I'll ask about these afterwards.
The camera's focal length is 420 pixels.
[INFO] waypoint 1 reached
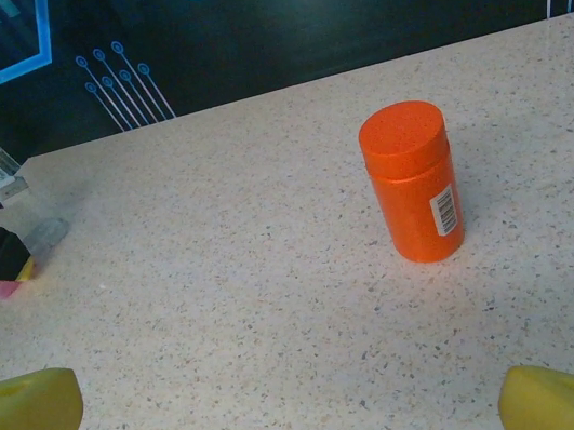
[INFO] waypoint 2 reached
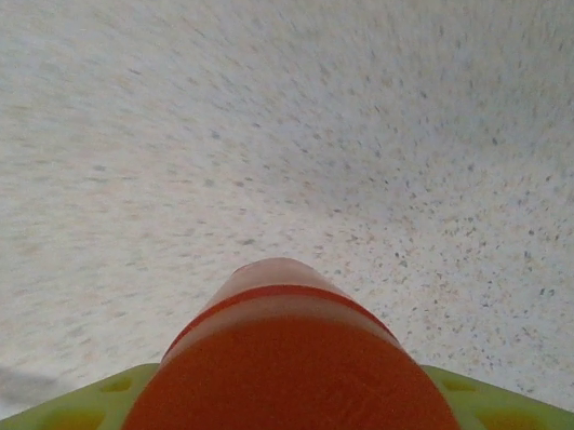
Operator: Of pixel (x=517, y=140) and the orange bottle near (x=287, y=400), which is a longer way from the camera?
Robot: Probably pixel (x=517, y=140).
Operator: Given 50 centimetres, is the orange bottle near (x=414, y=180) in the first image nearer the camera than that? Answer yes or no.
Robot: yes
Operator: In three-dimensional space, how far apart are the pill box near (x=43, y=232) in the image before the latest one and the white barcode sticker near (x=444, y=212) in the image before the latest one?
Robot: About 53.9 centimetres apart.
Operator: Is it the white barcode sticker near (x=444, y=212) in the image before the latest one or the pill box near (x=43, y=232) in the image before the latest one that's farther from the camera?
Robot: The pill box is further.
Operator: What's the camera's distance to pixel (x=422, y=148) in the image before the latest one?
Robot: It's roughly 24.0 centimetres from the lens.
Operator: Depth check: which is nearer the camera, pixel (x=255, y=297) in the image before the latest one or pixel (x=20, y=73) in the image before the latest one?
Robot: Pretty sure it's pixel (x=255, y=297) in the image before the latest one.
